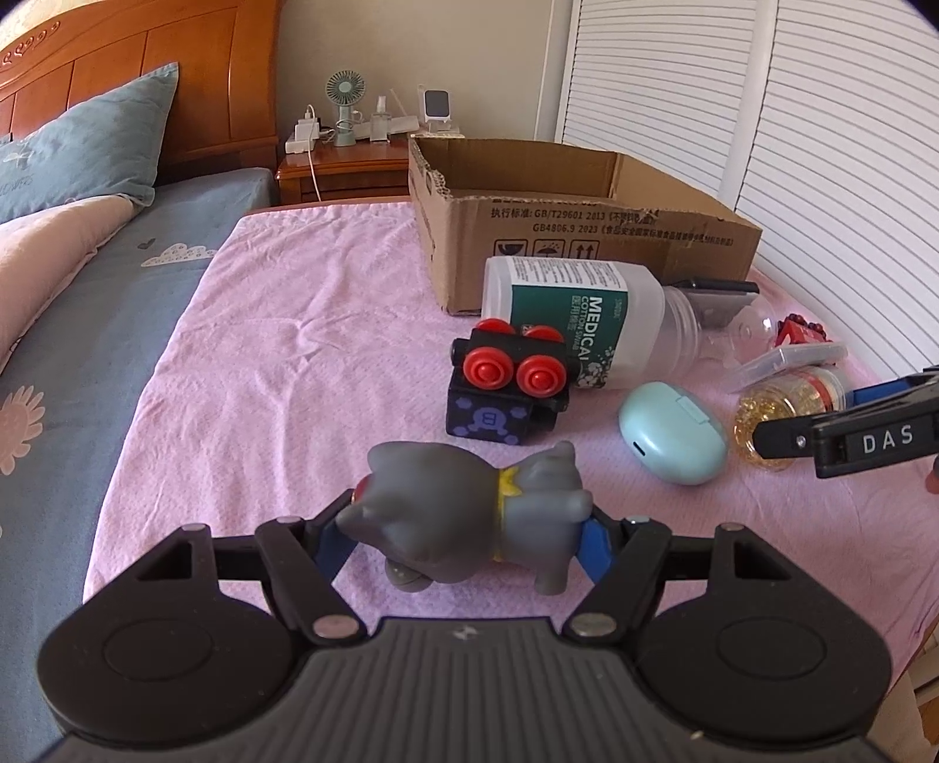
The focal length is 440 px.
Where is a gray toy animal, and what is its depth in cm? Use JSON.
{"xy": [441, 512], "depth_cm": 11.6}
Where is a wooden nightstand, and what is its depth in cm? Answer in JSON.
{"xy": [360, 171], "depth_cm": 83.5}
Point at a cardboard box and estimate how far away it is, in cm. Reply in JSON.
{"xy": [546, 202], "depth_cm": 22.8}
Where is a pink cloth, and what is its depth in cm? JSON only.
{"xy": [308, 351], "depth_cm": 24.0}
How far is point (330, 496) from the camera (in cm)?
17.1
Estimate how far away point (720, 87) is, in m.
0.562
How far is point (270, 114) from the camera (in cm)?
84.1
